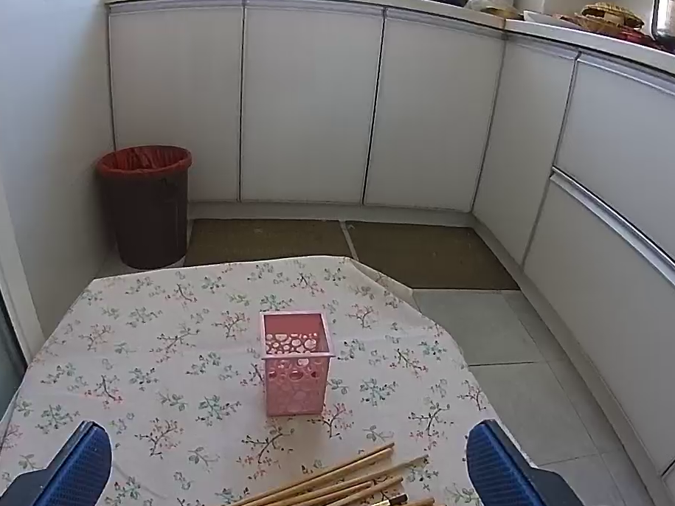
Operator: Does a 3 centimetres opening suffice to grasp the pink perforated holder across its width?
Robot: No
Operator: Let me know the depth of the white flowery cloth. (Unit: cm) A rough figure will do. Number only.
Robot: 60
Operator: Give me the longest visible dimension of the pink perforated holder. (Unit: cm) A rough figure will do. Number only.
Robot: 12
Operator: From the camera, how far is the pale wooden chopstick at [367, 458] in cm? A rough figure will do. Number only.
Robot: 48
